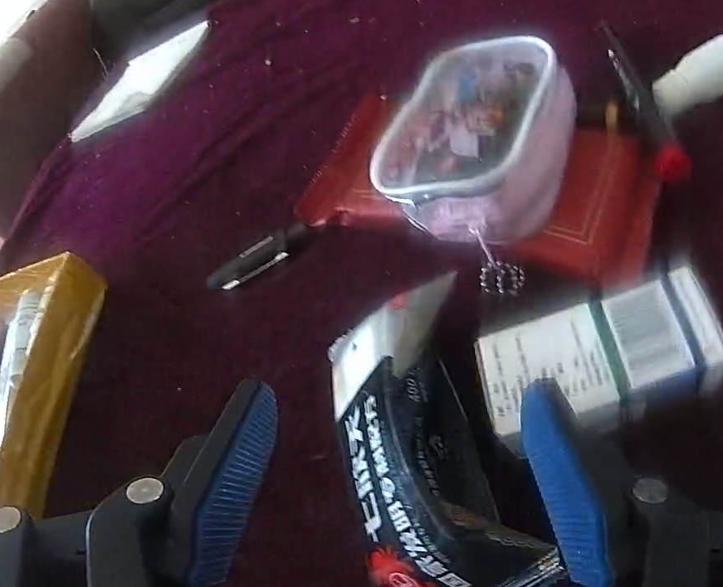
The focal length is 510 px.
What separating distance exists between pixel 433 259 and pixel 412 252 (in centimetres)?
1.2

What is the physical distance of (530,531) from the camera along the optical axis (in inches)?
5.90

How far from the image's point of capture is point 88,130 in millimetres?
583

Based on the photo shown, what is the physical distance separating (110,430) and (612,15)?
0.399 m

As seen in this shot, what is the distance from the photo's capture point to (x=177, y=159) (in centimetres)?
40.7

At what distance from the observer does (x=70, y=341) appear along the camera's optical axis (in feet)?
1.023

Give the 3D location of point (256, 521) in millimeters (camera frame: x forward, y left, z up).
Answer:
(199, 45, -97)

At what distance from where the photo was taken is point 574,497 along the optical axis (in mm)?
78

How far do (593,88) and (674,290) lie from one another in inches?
5.89

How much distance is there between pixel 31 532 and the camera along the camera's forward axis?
68mm

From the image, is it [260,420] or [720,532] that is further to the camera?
[260,420]

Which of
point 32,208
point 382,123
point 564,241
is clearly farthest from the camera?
point 32,208

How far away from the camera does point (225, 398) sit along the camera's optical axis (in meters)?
0.242

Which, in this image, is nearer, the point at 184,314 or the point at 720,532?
the point at 720,532

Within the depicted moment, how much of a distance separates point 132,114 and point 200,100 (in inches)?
5.44

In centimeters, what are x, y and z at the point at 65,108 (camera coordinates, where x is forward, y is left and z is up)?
(142.3, 100.0, 59.7)

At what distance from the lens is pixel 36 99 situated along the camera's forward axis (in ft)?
4.315

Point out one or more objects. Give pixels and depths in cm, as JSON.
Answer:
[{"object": "black packet", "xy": [431, 482], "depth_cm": 13.8}, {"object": "white box", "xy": [597, 357], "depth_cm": 13.7}]
